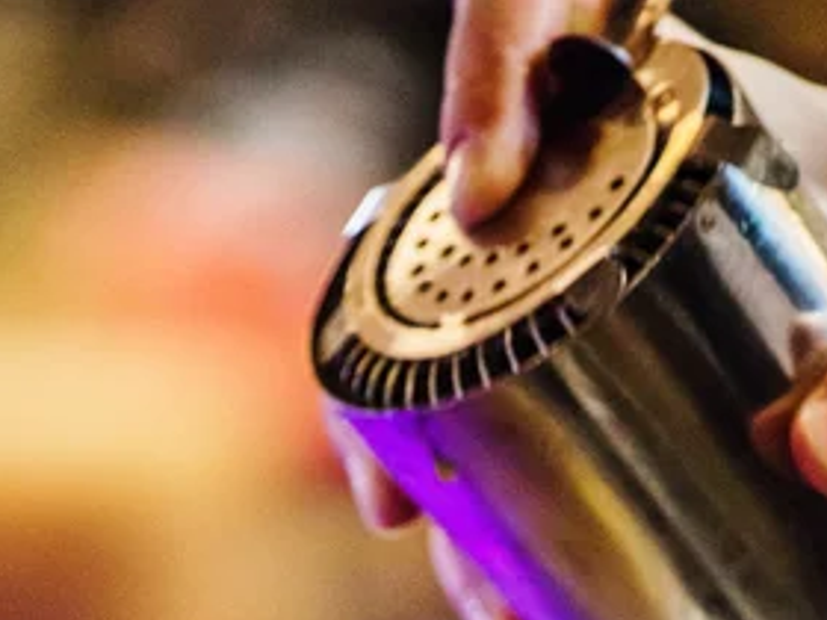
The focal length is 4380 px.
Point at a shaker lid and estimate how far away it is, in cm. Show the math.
Position in the image: (524, 255)
Endpoints: (326, 388), (731, 93)
Span in pixels = sqrt((731 - 326)^2 + (388 - 93)^2) = 501 px
Actual span ≈ 9.3 cm
Distance from the camera = focal length * actual span / span in pixels = 4380 * 9.3 / 501 = 81.3 cm
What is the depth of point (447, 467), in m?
0.823
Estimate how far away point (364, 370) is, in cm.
82.5
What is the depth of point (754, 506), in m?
0.829
